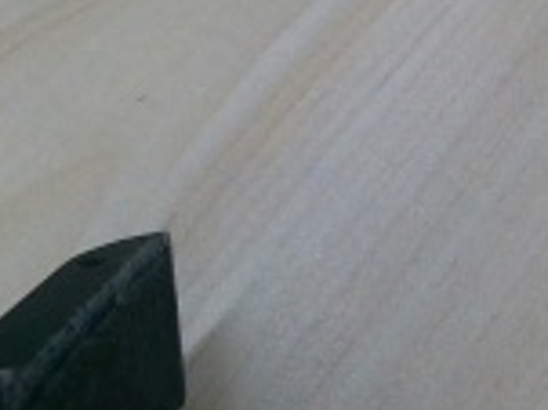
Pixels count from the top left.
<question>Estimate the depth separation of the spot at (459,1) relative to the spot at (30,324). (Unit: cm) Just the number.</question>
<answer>6</answer>
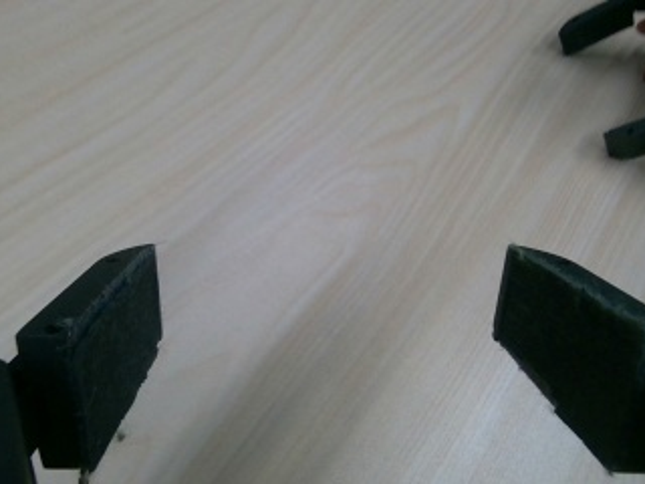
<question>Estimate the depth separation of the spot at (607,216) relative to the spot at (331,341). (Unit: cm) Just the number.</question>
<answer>6</answer>
